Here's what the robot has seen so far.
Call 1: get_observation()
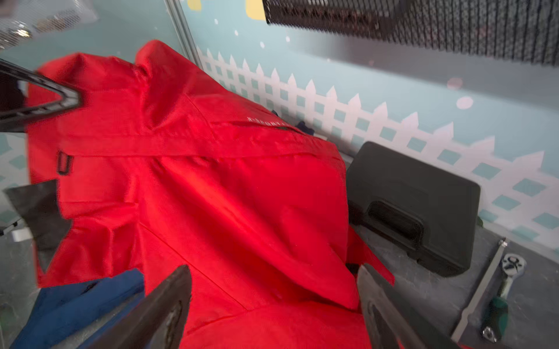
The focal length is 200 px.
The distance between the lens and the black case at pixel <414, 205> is 37.4 centimetres.
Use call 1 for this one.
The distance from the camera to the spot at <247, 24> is 52.6 centimetres.
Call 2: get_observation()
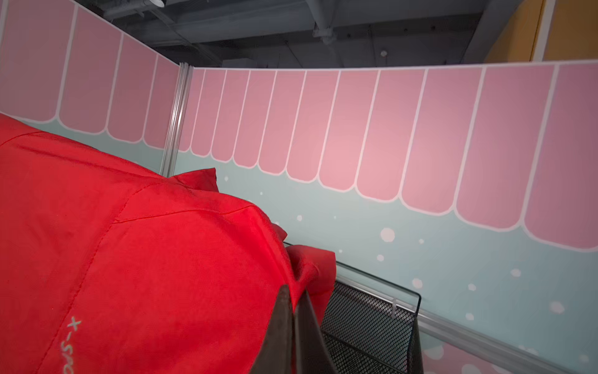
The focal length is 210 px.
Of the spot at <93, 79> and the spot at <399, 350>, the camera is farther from the spot at <93, 79>.
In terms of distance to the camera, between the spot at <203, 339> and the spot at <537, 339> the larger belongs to the spot at <537, 339>.
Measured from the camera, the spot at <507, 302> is 42.0 centimetres away.
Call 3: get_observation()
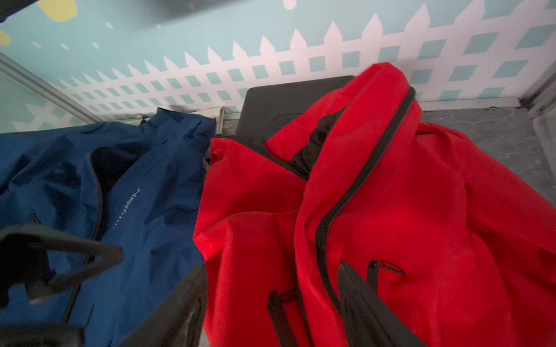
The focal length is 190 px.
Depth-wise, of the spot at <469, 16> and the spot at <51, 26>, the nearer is the spot at <469, 16>.
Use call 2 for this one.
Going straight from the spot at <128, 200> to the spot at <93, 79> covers 70.2 centimetres.
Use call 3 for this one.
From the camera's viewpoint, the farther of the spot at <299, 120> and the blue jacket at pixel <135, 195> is the blue jacket at pixel <135, 195>.
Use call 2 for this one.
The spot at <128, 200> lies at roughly 14.2 centimetres from the camera.
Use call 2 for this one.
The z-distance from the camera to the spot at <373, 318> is 48.1 centimetres.
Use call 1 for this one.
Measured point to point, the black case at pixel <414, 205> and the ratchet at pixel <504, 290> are 17.6 centimetres apart.
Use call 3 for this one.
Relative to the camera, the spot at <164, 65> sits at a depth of 46.4 centimetres.
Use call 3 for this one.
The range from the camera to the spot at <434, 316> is 17.9 centimetres.
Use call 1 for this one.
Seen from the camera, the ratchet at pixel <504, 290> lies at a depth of 32.6 centimetres.
